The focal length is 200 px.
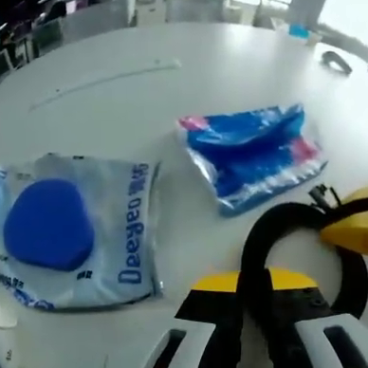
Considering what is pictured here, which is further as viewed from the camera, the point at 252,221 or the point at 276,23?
the point at 276,23

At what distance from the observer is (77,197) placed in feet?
0.480

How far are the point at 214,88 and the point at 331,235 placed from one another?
24.2cm

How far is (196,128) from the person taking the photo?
18.8 centimetres

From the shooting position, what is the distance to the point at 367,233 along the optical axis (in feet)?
0.268

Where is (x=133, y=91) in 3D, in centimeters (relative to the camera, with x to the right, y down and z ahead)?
(-8.1, -12.8, 26.3)

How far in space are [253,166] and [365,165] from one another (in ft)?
0.538

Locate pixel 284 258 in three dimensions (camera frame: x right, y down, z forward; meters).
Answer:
(0.068, 0.054, 0.123)

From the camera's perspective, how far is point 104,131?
211 millimetres

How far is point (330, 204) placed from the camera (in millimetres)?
145

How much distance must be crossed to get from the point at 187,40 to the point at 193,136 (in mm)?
461

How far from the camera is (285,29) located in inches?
40.87

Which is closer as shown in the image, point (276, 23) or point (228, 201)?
point (228, 201)

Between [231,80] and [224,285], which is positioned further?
[231,80]

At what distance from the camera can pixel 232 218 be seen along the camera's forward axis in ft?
0.476

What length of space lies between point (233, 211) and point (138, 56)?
1.285 ft

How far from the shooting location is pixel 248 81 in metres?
0.288

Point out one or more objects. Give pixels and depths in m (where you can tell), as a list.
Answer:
- blue tissue pack [252,156]: 0.169 m
- white table [115,122]: 0.219 m
- thin white strip [105,82]: 0.289 m
- clear Deeyeo pack [126,227]
- black cable [259,234]
